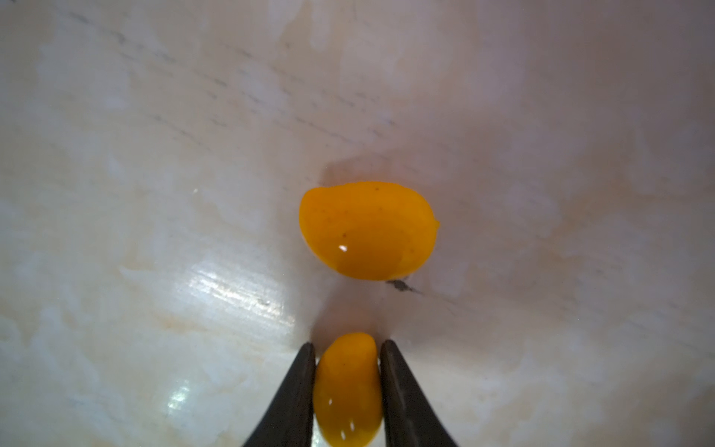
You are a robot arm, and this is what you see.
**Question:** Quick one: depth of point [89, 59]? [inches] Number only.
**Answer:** 2.9

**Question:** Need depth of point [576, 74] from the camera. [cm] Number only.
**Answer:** 7.6

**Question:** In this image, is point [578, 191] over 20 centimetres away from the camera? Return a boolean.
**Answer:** false

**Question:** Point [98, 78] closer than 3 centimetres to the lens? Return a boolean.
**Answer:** false

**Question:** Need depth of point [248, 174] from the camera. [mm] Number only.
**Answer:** 81

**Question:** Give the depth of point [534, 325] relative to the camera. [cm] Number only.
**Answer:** 9.5

